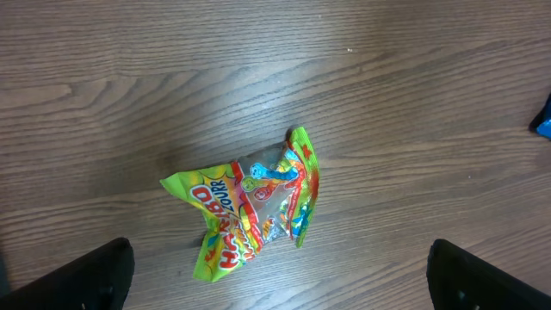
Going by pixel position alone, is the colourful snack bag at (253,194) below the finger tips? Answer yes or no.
No.
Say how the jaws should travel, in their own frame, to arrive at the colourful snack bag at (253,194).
Move 2.4 centimeters to the left, 8.9 centimeters down and 17.0 centimeters forward.
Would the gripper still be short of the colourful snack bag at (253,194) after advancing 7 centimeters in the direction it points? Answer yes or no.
yes
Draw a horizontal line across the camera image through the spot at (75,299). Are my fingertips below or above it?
The fingertips appear above the spot at (75,299) in the camera image.
